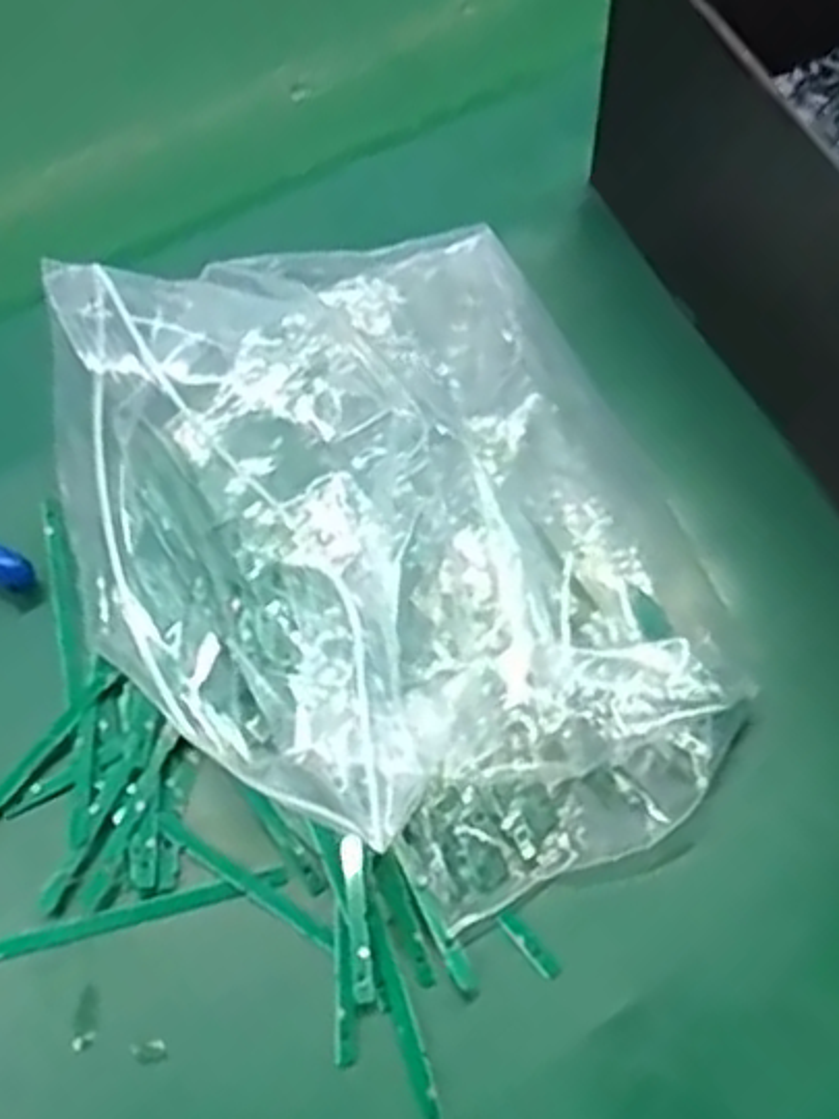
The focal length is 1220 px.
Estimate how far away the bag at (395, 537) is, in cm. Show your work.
Endpoints: (455, 230), (455, 937)
Actual size ≈ 17.3 cm
Apparent size = 937 − 230 = 707 px
Distance = focal length × actual size / apparent size = 1220 × 17.3 / 707 = 29.9 cm
